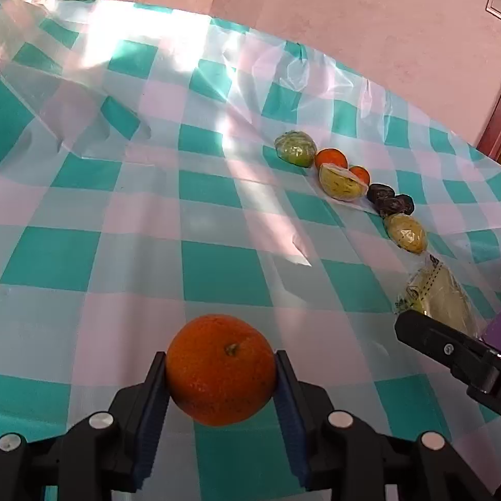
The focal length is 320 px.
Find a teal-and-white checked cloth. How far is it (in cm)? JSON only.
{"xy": [37, 189], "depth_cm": 22.0}
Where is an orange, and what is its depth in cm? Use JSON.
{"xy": [219, 361], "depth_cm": 9.9}
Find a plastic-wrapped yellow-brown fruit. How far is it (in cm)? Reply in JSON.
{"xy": [405, 231], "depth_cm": 31.4}
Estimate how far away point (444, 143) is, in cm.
45.0
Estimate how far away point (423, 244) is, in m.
0.315
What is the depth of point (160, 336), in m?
0.160
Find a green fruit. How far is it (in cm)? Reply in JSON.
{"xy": [294, 147], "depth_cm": 38.4}
